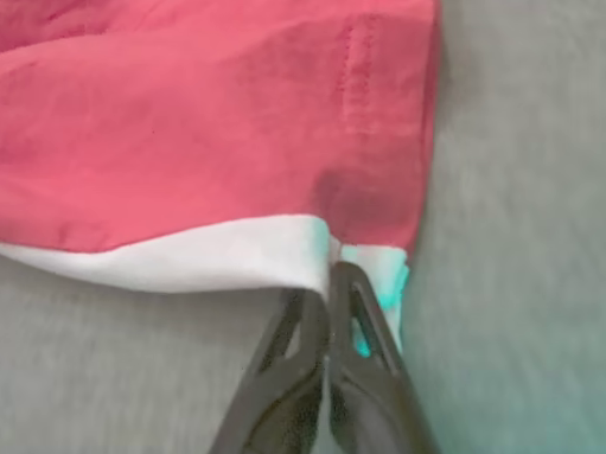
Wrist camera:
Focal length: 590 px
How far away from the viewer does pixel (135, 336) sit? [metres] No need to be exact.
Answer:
0.12 metres
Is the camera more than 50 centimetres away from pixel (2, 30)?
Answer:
No
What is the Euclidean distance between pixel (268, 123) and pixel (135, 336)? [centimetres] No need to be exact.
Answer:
5 centimetres
